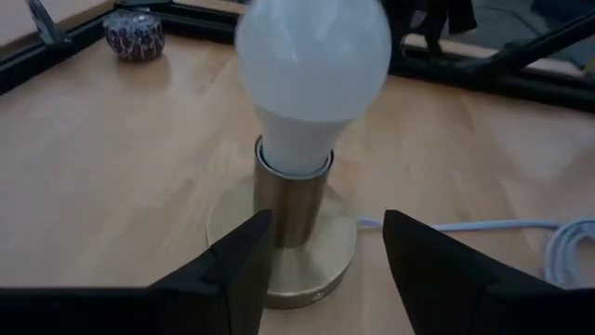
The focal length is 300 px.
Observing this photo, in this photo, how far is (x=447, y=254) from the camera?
0.232 feet

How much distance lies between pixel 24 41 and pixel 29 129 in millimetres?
177

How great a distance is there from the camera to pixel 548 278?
20.2 cm

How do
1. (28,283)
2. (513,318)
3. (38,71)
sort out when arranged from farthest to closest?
(38,71) → (28,283) → (513,318)

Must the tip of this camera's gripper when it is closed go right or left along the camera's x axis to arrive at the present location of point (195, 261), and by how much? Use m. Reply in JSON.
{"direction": "left", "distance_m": 0.034}

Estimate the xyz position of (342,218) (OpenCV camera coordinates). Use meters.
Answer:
(0.030, 0.034, 0.210)

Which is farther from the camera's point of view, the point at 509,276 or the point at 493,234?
the point at 493,234

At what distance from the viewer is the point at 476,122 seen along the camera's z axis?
0.349m

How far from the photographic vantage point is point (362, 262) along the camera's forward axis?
0.662 feet

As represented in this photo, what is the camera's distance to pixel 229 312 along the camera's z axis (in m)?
0.062

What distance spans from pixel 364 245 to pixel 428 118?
199 millimetres

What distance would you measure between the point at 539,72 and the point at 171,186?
0.503 metres

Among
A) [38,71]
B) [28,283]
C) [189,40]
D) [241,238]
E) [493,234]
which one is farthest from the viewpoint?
[189,40]

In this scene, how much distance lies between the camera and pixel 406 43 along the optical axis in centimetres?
44.8

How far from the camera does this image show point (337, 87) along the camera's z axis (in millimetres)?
104

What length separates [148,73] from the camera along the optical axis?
0.351m

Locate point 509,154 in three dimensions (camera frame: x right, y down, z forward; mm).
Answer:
(218, -16, 309)

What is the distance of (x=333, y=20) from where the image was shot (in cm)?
9.8

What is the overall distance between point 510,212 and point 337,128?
0.212 metres

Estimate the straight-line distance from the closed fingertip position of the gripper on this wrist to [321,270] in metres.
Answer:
0.081

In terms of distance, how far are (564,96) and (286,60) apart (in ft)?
1.544

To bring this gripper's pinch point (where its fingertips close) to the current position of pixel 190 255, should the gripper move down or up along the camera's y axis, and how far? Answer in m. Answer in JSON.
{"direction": "down", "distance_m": 0.036}

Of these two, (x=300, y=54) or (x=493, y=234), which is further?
(x=493, y=234)

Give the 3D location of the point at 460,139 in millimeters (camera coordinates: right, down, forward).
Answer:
(172, -33, 320)

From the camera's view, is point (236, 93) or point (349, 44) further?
point (236, 93)

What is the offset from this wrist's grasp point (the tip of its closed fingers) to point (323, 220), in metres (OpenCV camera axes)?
(0.006, 0.015, 0.096)

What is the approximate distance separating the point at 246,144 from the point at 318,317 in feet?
0.535
